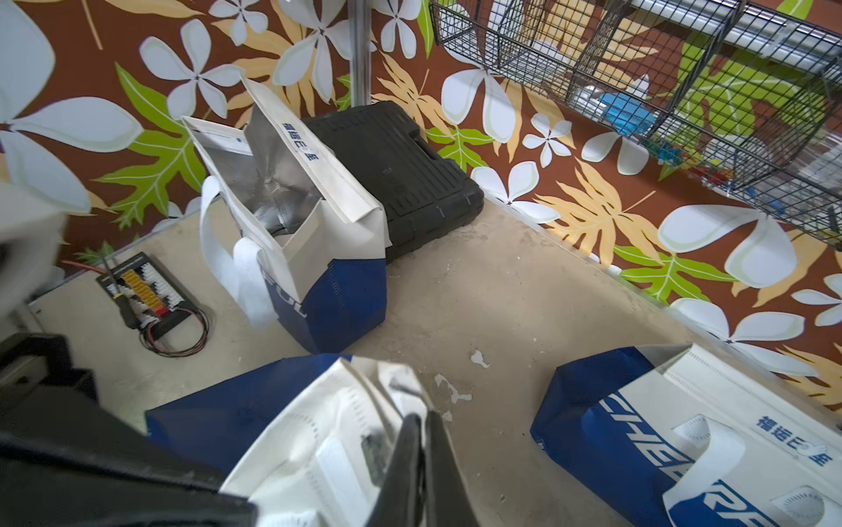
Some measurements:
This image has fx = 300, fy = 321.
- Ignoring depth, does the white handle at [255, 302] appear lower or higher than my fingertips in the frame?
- Higher
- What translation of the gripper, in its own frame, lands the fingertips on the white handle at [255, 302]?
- Left: 6.7 inches, down: 3.2 inches, forward: 7.5 inches
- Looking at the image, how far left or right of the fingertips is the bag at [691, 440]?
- Right: 9.3 inches
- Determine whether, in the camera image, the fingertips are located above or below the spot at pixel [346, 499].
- Above
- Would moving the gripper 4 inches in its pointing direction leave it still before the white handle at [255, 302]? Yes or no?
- Yes
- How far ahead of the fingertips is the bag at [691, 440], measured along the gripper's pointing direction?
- Around 4.2 inches
